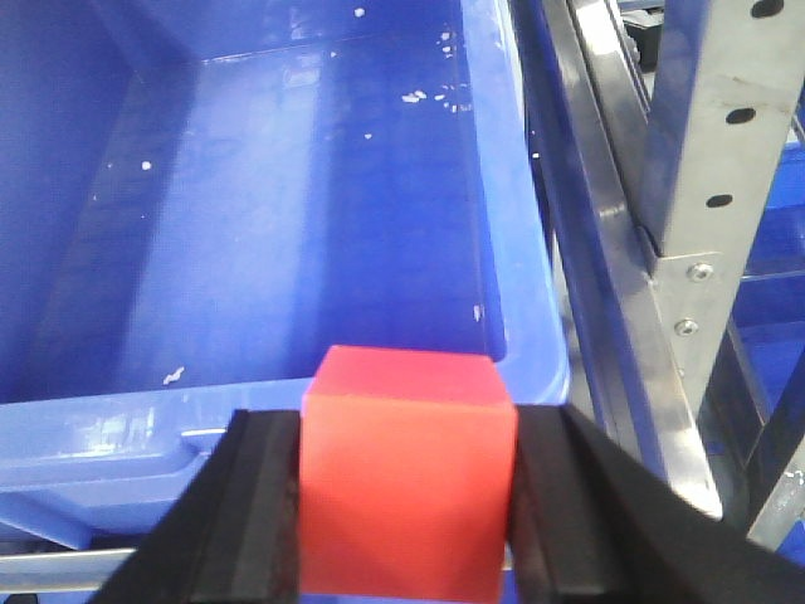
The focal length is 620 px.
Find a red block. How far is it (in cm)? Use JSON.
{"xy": [405, 485], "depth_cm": 9.5}
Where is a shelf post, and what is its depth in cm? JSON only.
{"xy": [718, 150], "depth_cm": 29.5}
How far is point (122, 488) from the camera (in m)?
0.271
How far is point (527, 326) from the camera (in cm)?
18.8
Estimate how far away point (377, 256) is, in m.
0.428
